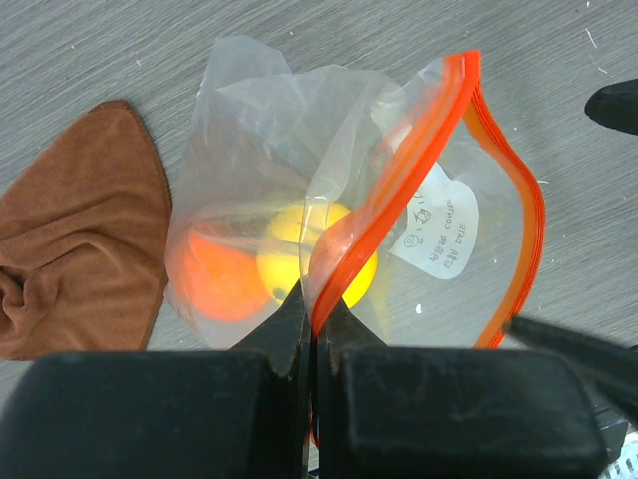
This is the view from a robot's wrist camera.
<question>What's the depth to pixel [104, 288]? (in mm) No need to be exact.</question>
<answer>358</answer>
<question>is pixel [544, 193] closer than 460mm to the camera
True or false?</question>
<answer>True</answer>
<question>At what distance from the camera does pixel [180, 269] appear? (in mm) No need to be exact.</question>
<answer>350</answer>
